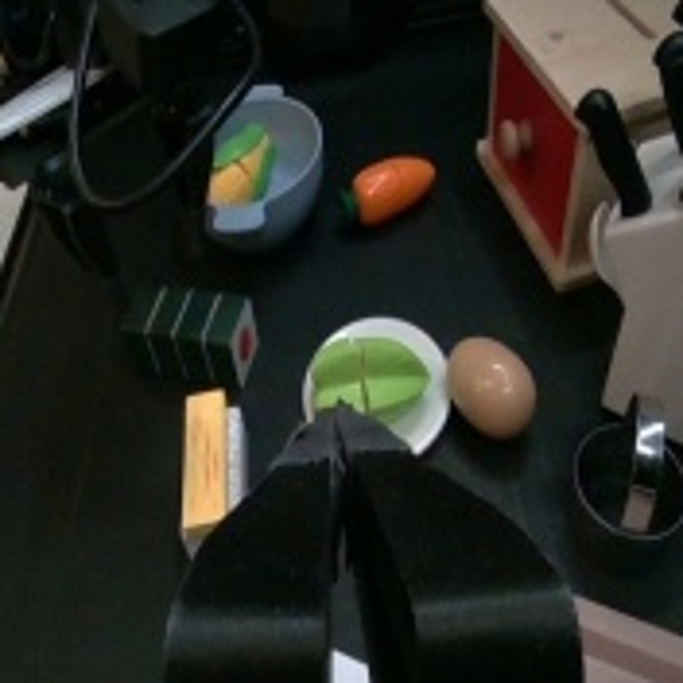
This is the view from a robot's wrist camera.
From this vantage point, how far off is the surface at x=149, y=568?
34.4 cm
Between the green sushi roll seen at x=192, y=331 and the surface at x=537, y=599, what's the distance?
34.2 cm
